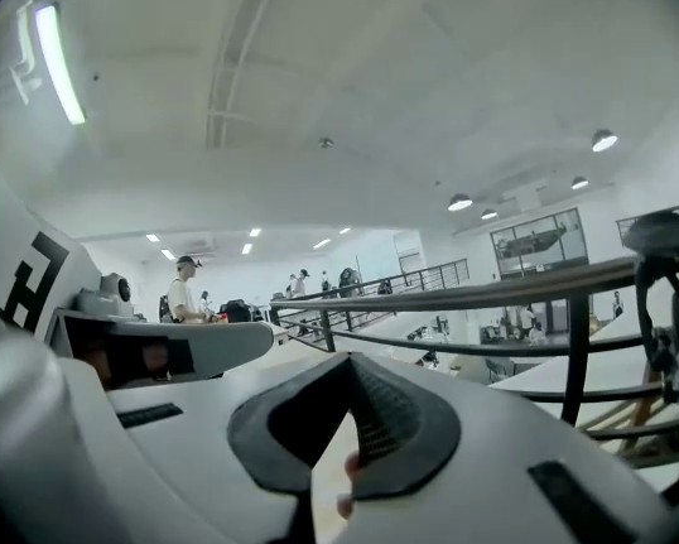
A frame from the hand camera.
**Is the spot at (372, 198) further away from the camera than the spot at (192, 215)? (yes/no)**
yes

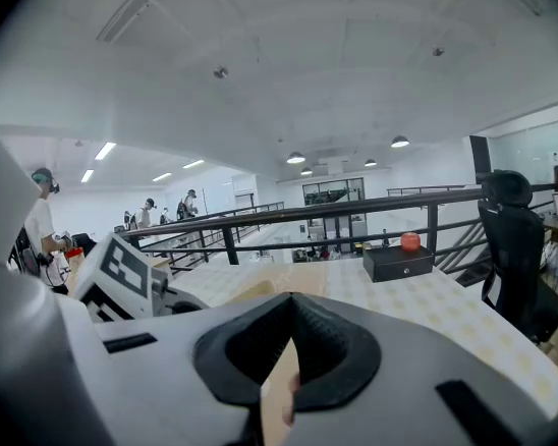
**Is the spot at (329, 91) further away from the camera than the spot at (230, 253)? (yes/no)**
yes

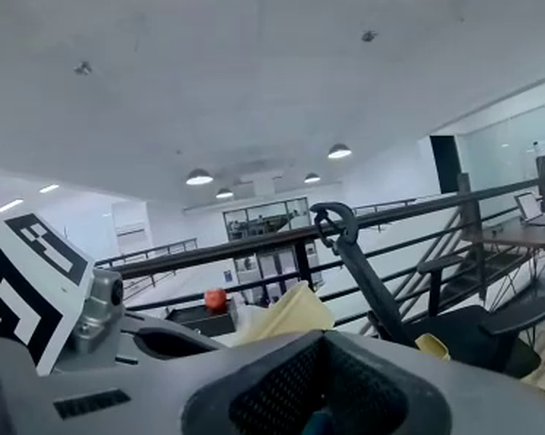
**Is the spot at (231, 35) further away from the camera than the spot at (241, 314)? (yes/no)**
yes

